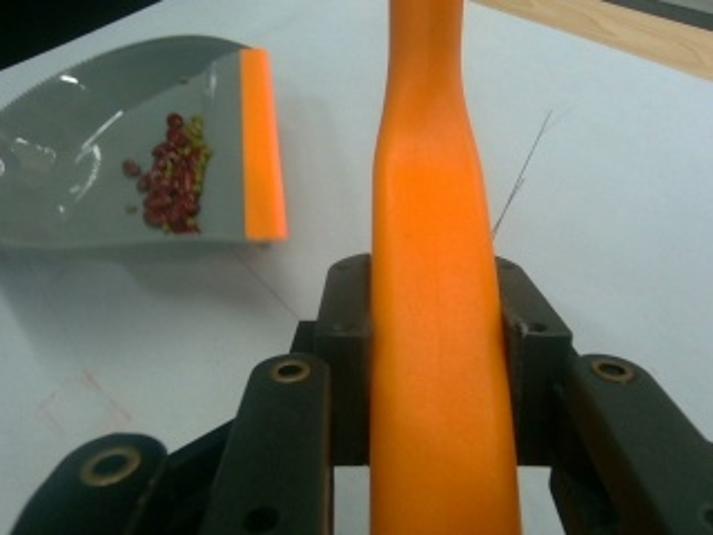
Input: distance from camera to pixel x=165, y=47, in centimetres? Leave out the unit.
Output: 30.2
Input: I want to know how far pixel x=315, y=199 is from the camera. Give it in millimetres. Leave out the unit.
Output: 287
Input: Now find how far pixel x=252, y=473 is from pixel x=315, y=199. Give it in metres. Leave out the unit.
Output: 0.242
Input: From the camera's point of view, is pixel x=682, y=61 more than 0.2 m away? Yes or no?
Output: Yes
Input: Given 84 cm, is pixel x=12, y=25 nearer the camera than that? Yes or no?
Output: Yes
